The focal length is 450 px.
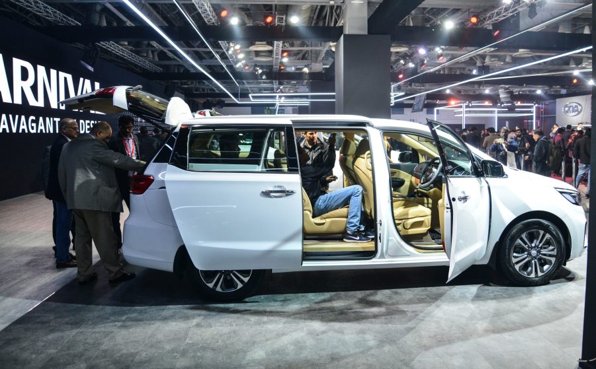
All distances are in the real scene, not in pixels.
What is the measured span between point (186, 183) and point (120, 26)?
881cm

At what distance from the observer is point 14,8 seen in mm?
9867

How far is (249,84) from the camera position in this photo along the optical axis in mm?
22969

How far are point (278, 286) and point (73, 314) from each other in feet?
5.61

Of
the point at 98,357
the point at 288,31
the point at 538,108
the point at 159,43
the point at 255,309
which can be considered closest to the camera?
the point at 98,357

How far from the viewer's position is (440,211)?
3875 mm

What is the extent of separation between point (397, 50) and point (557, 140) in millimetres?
5245

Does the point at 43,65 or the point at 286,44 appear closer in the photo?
the point at 43,65

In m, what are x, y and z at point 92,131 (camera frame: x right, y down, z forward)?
(-1.89, -0.49, 4.16)

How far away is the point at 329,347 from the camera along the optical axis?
2.97 metres

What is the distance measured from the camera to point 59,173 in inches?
168

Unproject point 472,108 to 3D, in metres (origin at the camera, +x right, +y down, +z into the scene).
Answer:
(11.92, -5.19, 30.78)

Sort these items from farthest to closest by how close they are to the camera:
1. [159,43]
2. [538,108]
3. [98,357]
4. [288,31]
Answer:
[538,108]
[159,43]
[288,31]
[98,357]

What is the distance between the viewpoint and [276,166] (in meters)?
3.58

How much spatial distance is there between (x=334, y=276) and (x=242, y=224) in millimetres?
1393

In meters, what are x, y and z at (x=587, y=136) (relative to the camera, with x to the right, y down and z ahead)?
(5.99, -0.98, 9.33)

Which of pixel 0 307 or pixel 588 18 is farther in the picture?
pixel 588 18

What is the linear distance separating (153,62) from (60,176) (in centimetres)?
1330

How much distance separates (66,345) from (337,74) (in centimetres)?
798

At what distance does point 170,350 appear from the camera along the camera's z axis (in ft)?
9.74

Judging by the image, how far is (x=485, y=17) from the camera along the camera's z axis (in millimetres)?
10469

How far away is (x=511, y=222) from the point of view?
12.9 ft
